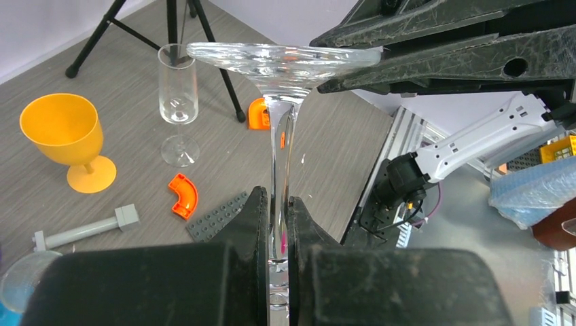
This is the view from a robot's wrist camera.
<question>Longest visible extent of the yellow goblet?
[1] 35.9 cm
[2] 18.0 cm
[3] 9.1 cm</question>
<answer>2</answer>
